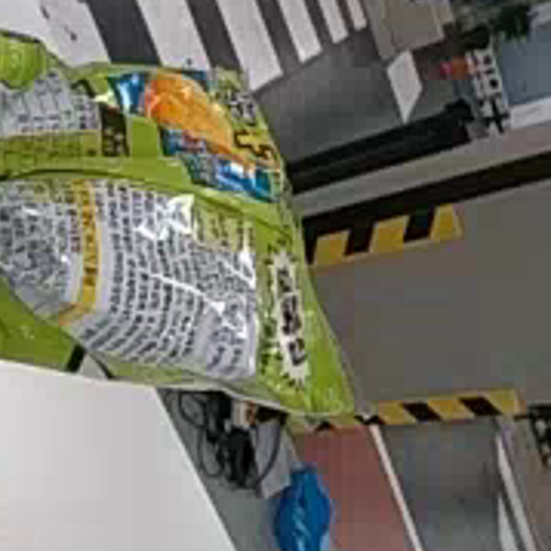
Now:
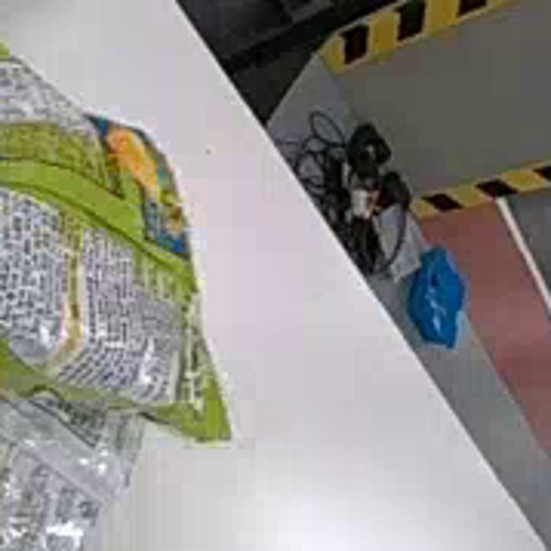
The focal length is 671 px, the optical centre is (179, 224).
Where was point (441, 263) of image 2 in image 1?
[310, 483]
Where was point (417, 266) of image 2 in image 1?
[286, 484]
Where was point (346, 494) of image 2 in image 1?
out of view
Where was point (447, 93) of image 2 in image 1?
[329, 322]
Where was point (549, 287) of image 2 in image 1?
[413, 519]
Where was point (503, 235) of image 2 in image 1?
[373, 459]
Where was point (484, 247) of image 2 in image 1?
[354, 471]
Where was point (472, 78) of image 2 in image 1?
[351, 312]
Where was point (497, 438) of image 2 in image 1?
out of view
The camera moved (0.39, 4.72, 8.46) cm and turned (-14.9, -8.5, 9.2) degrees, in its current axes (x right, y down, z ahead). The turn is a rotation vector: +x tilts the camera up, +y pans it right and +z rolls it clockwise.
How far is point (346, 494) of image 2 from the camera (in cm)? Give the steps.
Match in image 1: out of view, so can't triangulate
Depth by eye ≈ 50.5 cm
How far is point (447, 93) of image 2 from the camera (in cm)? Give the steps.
Match in image 1: (329, 322)
Lens distortion: small
Corrected for the turn = (329, 322) rotated by (14.9, 8.5, -9.2) degrees = (438, 113)
Parallax in y = 113 − 93 = 20 px
Pixels from centre = 113 − 224 = -111 px
Depth = (focal length × move down − pixels from centre × move ahead) / parallax = (671 × 4.72 − (-111) × 8.46) / 20 = (3167.12 − (-939.06)) / 20 = 4106.18 / 20 = 205.3 cm
